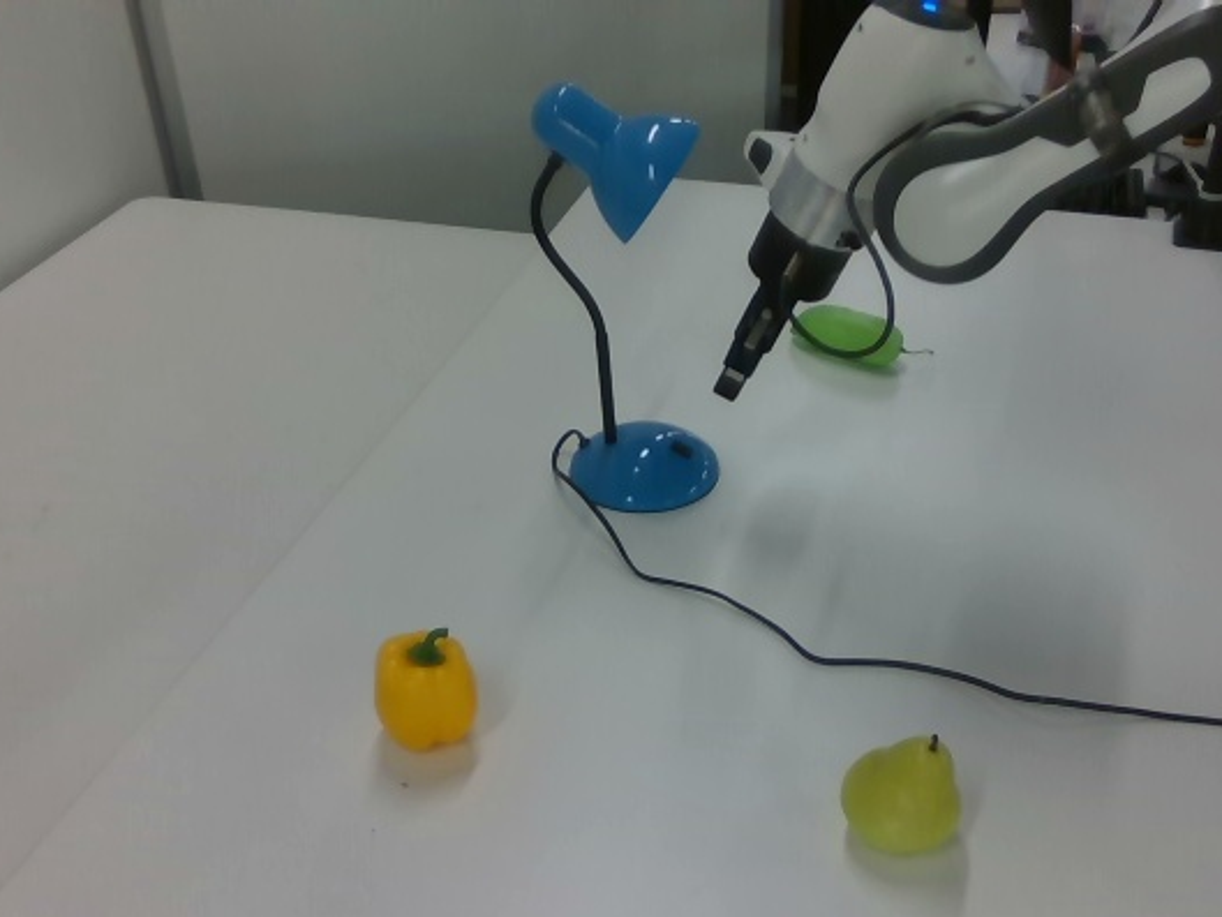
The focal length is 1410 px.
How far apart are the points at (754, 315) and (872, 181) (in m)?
0.145
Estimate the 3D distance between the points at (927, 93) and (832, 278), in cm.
16.8
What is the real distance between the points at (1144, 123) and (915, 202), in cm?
14.6
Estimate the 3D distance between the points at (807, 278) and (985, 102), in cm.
18.5
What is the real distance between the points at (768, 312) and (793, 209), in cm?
9.2
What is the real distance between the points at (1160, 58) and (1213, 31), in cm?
3.2
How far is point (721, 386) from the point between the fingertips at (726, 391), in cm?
1.8
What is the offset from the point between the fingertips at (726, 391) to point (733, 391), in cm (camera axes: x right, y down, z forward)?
0.4, 0.2, -1.9
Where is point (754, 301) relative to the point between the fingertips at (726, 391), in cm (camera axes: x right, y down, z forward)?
1.5, -6.4, -8.1
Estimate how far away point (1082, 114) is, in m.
0.886
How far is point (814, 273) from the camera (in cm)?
110.4
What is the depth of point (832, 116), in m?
1.023
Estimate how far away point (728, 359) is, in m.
1.169
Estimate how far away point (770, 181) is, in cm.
109.6
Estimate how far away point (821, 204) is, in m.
1.057
